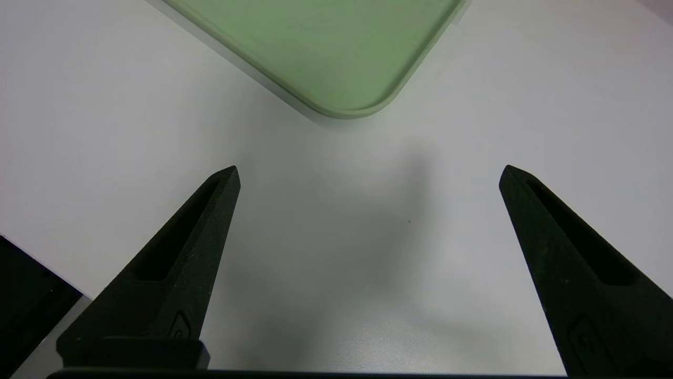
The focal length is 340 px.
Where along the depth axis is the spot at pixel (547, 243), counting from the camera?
8.9 cm

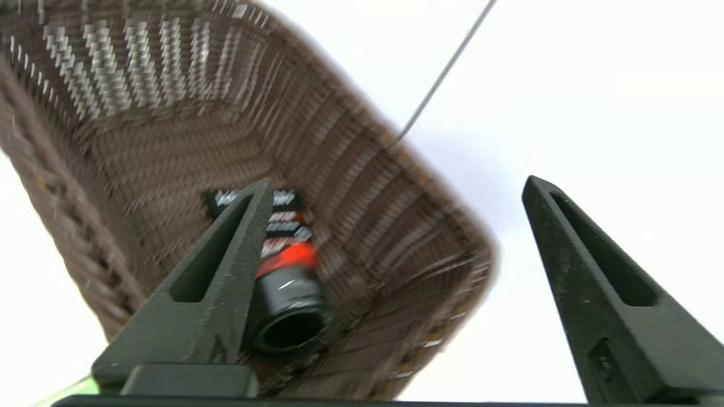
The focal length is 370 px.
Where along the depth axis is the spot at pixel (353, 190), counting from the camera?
29.0 cm

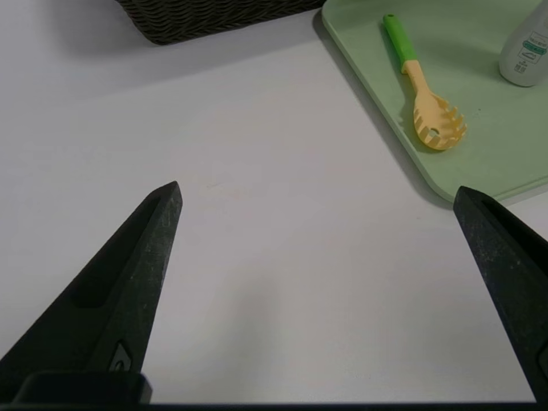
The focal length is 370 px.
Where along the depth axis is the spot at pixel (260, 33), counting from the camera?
37.4 cm

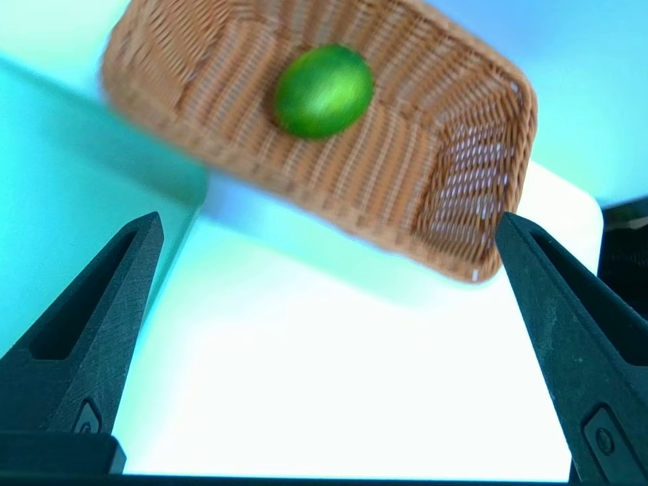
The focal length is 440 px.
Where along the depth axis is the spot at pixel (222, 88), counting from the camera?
35.0 cm

